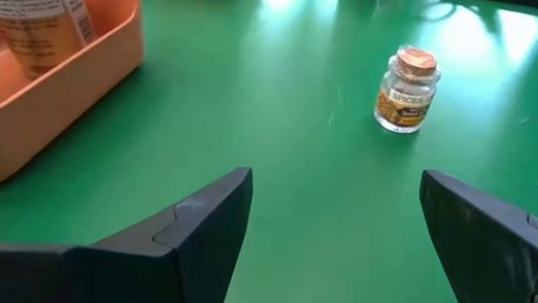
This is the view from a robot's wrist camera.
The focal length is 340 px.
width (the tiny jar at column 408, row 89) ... 3.9 cm
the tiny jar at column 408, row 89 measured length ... 6.3 cm
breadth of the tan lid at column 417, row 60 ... 2.7 cm
